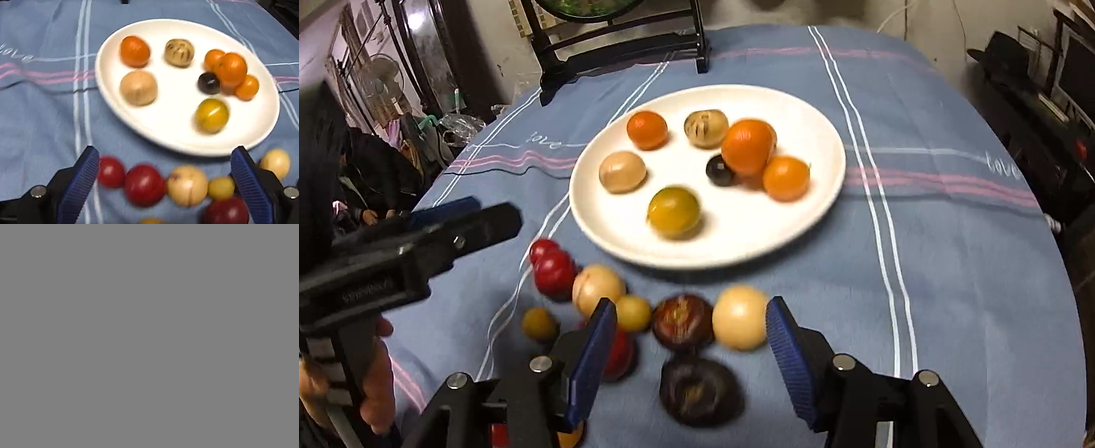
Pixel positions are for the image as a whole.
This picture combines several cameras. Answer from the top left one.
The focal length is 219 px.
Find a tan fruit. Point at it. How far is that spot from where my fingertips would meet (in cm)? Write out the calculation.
Where the fingertips would meet: at (163, 147), depth ~ 13.1 cm
Tan fruit: at (138, 88), depth ~ 24.1 cm
Forward = object depth - fingertip depth = 24.1 - 13.1 = 11.0 cm
Right of the fingertips ~ -2.8 cm
Down from the fingertips ~ -3.7 cm
Total distance = sqrt(forward**2 + right**2 + down**2) = sqrt(11.0**2 + (-2.8)**2 + (-3.7)**2) = 11.9 cm
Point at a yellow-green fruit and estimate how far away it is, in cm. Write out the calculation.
Pixel: (212, 115)
Edges: (211, 98), (211, 134)
Size in the image = 134 - 98 = 36 px
Physical size ~ 4.1 cm
Distance from the camera = focal length * physical size / size in the image = 219 * 4.1 / 36 = 24.9 cm
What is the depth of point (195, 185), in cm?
18.0
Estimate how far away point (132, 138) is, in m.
0.232
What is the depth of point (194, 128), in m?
0.252
